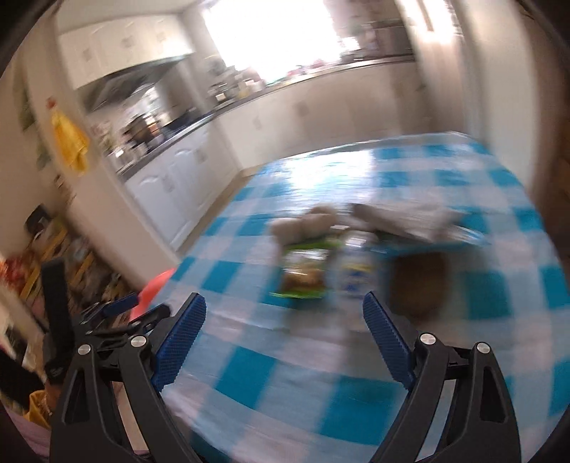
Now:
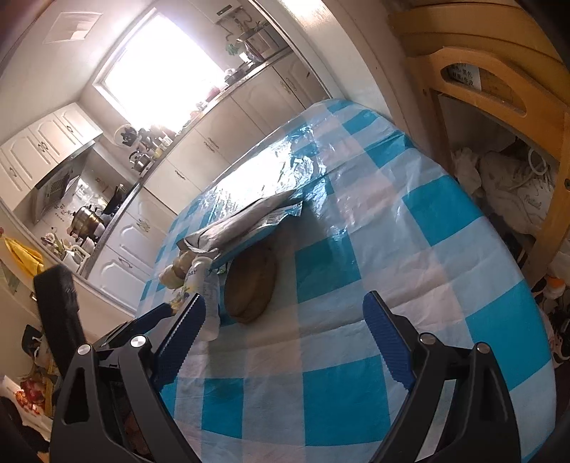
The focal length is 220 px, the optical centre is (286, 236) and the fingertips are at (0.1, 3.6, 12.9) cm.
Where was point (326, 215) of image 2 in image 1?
[485, 251]
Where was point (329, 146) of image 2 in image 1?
[477, 186]
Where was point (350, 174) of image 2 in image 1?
[500, 224]
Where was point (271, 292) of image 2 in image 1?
[442, 301]
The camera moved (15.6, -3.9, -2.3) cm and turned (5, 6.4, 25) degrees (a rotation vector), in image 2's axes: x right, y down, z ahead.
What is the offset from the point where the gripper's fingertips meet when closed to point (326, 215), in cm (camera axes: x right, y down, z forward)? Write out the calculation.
Same point in image 1: (485, 251)
Lens distortion: too large to triangulate
Estimated depth ≈ 22.1 cm
Right of the camera = (x - centre x) · depth / focal length = (326 - 286) · 22.1 / 220 = 4.0 cm
Down from the camera = (y - centre y) · depth / focal length = (215 - 236) · 22.1 / 220 = -2.1 cm
Offset = (right, down, depth) - fingertips = (4.0, -2.1, 22.1) - (0.1, 3.6, 12.9) = (3.9, -5.7, 9.2) cm
Would closing now pinch that exact spot? no
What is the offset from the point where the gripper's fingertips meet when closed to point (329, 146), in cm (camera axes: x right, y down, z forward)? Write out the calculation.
Same point in image 1: (477, 186)
Lens distortion: too large to triangulate
Estimated depth ≈ 30.8 cm
Right of the camera ≈ 6.4 cm
Down from the camera ≈ -13.5 cm
Offset = (right, down, depth) - fingertips = (6.4, -13.5, 30.8) - (0.1, 3.6, 12.9) = (6.3, -17.1, 17.9) cm
Would closing now pinch that exact spot? no
